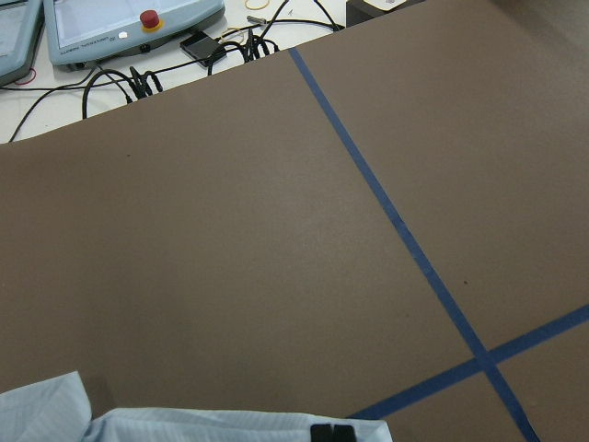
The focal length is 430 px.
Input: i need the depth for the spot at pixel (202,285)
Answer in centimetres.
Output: The camera is 36.1cm from the spot at pixel (202,285).
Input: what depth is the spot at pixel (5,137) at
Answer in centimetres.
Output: The depth is 63.8cm.
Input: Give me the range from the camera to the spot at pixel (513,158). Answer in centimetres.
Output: It's about 39.7cm away.
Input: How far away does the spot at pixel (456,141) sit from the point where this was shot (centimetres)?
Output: I'd say 41.5cm.
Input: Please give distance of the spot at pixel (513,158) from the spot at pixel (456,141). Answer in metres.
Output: Somewhere around 0.053m.
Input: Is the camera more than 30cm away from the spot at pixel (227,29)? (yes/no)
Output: yes
